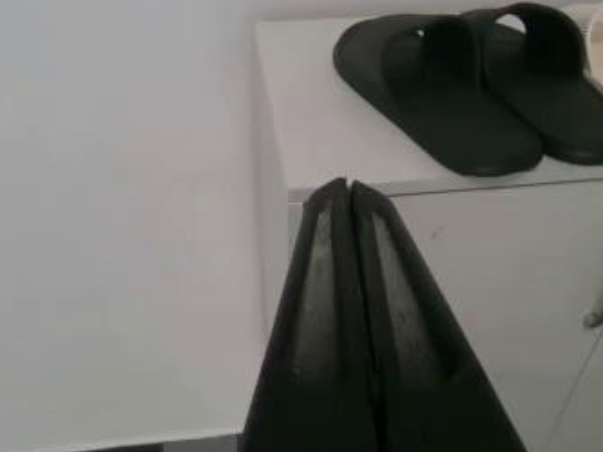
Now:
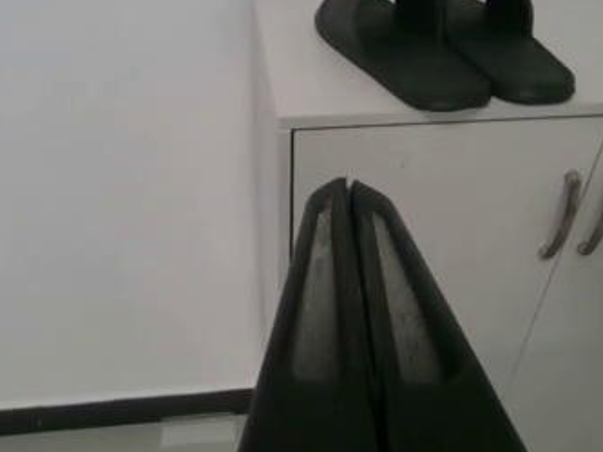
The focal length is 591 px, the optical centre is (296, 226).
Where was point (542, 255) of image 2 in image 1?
[589, 324]
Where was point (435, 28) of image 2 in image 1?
[472, 70]
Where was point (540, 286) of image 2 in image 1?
[584, 353]
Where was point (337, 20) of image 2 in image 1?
[361, 62]
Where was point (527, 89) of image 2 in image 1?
[584, 148]
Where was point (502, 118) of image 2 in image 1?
[553, 181]
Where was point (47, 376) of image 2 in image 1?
[37, 426]
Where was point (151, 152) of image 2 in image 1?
[145, 194]
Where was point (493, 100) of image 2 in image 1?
[544, 160]
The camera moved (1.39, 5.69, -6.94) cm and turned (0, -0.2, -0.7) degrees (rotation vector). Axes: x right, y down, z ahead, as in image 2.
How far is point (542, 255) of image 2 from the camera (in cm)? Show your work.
Same point in image 1: (589, 324)
Lens distortion: small
Without the rotation = (589, 324) rotated by (0, 0.2, 0.7) degrees = (590, 328)
Shift in y = 328 − 255 = 73 px
Pixels from centre = 328 − 226 = 102 px
Depth = (focal length × move down − pixels from centre × move ahead) ÷ shift = (591 × 5.69 − 102 × (-6.94)) ÷ 73 = (3362.79 − (-707.88)) ÷ 73 = 4070.67 ÷ 73 = 55.8 cm
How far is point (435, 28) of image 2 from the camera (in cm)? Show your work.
Same point in image 1: (472, 70)
Lens distortion: small
Without the rotation = (472, 70) rotated by (0, 0.2, 0.7) degrees = (476, 72)
Shift in y = 72 − 28 = 44 px
Pixels from centre = 72 − 226 = -154 px
Depth = (focal length × move down − pixels from centre × move ahead) ÷ shift = (591 × 5.69 − (-154) × (-6.94)) ÷ 44 = (3362.79 − 1068.76) ÷ 44 = 2294.03 ÷ 44 = 52.1 cm
